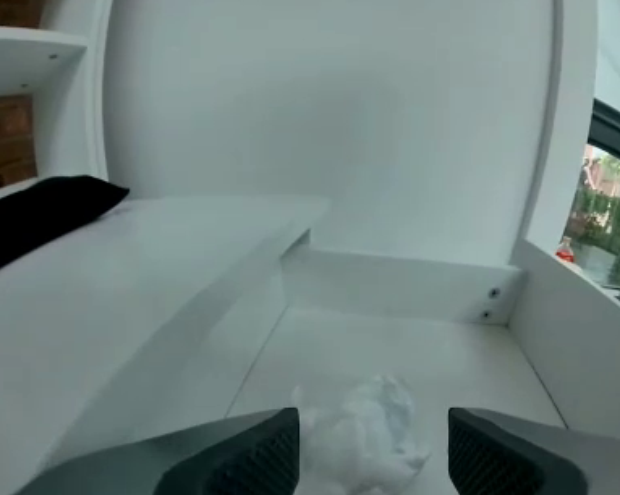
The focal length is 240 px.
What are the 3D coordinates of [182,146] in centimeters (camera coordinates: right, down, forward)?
(-24.8, -19.5, 46.3)

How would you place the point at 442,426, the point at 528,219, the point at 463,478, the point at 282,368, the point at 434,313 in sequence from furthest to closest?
the point at 528,219
the point at 434,313
the point at 282,368
the point at 442,426
the point at 463,478

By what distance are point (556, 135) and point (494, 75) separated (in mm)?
159

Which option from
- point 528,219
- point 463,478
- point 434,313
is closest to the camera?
point 463,478

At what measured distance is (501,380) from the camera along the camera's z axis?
6.14 inches

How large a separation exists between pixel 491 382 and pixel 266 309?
22.9 cm

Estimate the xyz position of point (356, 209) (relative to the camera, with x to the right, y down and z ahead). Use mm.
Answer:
(82, -70, 437)

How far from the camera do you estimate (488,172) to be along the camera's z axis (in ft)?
1.19

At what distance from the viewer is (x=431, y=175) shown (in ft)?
1.28

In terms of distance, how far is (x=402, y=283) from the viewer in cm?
25.1

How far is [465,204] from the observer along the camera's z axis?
15.34 inches

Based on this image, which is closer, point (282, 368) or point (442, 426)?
point (442, 426)

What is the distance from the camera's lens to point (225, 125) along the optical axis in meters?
0.43

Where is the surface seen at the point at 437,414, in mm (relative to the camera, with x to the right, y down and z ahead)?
(92, 127, 139)

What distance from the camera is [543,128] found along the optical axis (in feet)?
1.01

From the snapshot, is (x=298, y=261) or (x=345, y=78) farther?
(x=345, y=78)

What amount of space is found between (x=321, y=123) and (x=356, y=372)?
381 millimetres

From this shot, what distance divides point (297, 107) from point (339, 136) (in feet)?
0.28

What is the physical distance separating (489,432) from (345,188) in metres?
0.42

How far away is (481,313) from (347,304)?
164 mm

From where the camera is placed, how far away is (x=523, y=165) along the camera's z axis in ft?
1.11

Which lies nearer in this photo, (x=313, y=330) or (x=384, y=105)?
(x=313, y=330)

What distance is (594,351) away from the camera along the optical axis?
91 mm
